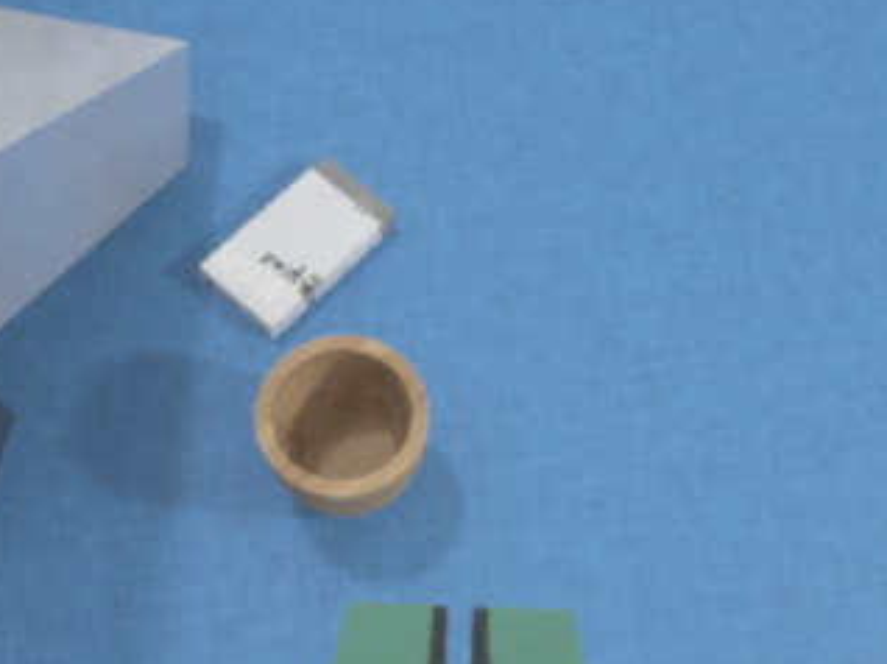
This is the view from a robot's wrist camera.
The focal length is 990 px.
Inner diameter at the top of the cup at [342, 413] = 1.5 in
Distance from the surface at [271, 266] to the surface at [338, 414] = 2.2 in
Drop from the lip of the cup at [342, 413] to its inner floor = 1.5 in
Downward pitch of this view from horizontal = 64 degrees
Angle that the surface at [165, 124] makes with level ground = 90 degrees
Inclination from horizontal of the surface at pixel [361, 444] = 0 degrees
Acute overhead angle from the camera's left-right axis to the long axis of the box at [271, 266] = 49 degrees
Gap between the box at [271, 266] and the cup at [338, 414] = 1.2 in
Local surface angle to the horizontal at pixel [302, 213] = 0 degrees
